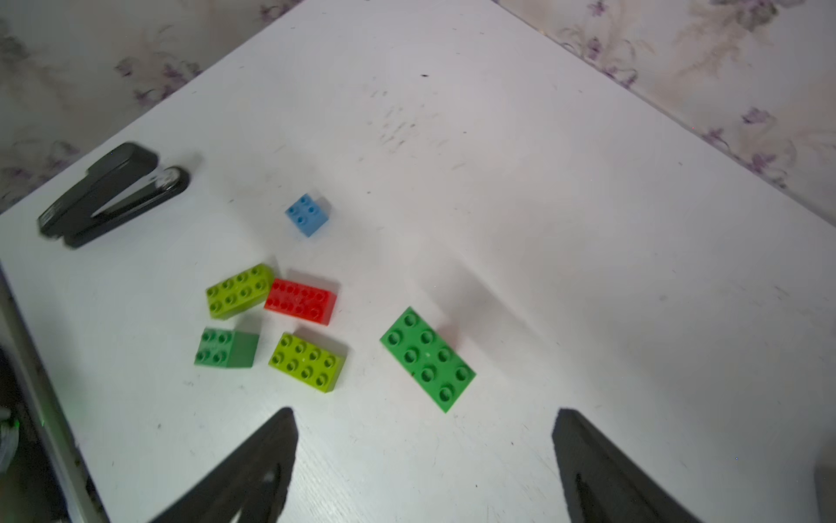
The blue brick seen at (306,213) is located 28.7 cm from the end effector's fingertips.
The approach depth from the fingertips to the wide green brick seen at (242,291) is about 19.5 cm.
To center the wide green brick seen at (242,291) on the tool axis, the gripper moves 18.9 cm to the left and 7.5 cm down.
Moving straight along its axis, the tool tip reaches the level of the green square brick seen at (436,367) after 8.7 cm.
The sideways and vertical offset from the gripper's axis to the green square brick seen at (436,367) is 0.9 cm to the right and 6.4 cm down.
